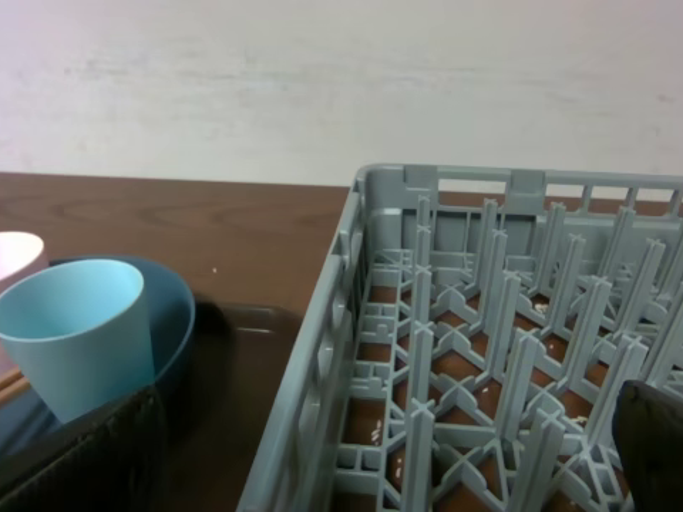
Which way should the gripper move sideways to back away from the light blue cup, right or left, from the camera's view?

Right

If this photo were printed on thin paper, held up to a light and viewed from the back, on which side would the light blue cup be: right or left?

Right

